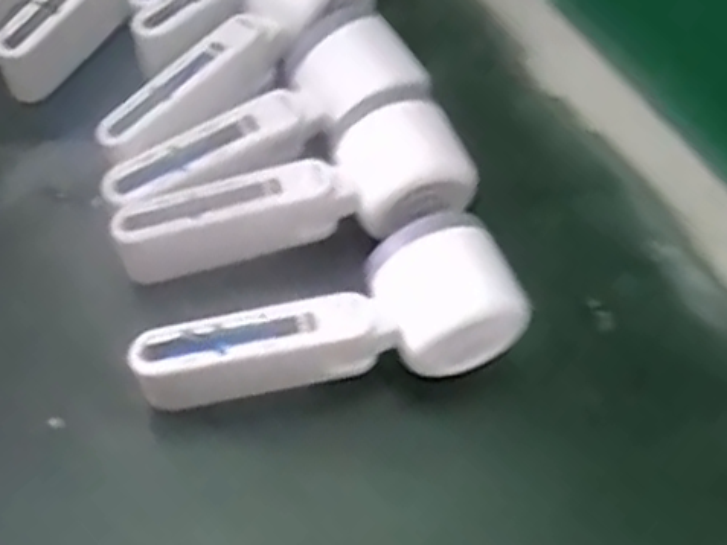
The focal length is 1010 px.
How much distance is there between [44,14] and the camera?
1.665 feet

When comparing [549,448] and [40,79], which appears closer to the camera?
[549,448]

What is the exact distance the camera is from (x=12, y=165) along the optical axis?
19.83 inches

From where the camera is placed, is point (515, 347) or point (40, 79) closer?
point (515, 347)

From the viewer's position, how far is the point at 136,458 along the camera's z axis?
0.436 metres

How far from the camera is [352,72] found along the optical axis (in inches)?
19.28

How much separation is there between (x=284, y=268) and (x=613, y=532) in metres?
0.193

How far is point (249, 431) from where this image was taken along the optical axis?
44.3 centimetres

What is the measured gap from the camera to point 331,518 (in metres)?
0.430

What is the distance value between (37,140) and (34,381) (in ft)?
0.467

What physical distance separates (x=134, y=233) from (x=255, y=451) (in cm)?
11.1

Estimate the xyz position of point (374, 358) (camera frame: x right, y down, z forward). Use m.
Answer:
(0.005, 0.038, 0.445)

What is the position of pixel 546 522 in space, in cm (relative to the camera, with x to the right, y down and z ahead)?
(7.7, 10.6, 42.9)

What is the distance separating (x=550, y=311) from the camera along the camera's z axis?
47.5 cm

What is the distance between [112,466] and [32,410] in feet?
0.138

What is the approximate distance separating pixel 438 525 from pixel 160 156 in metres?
0.208

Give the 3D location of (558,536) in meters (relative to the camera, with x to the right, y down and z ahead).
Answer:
(0.082, 0.111, 0.426)

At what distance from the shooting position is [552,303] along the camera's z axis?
47.7 centimetres

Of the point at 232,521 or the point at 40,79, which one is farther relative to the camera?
the point at 40,79

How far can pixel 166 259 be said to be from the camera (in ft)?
1.527

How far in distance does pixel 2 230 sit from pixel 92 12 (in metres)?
0.127
